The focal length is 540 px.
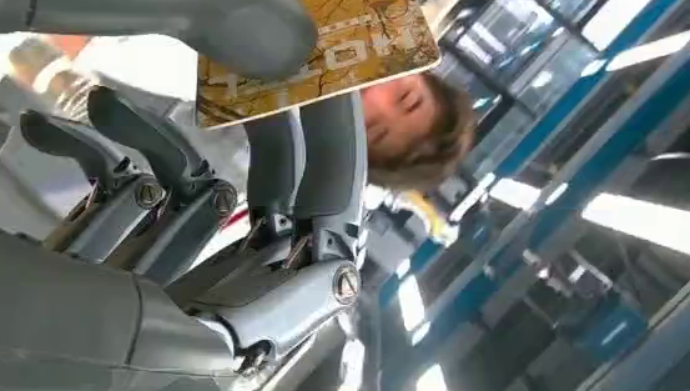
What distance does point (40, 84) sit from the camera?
58.1 centimetres

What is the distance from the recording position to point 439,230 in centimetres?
231.1

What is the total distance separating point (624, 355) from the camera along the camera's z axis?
2289mm

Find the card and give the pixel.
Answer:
(320,9)

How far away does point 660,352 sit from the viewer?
7.384ft

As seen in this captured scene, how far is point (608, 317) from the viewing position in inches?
86.83

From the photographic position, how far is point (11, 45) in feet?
1.900

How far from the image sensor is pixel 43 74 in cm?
57.9
